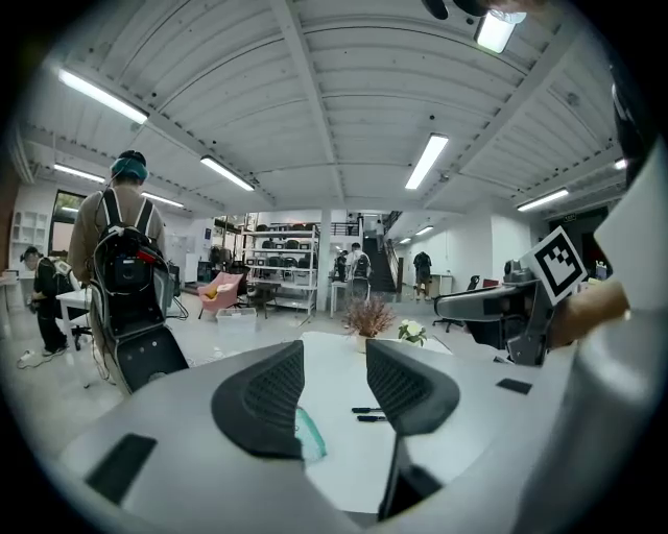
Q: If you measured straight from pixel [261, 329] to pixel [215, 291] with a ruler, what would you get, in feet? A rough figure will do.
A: Measured point to point, pixel [261, 329] and pixel [215, 291] are 4 feet apart.
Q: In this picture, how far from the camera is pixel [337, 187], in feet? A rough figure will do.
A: Pixel [337, 187] sits 9 feet from the camera.
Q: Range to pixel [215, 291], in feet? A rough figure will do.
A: Along the camera's viewing axis, pixel [215, 291] is 8 feet out.
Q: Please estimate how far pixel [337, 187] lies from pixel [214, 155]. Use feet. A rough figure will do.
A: As the crow flies, pixel [337, 187] to pixel [214, 155] is 7 feet.
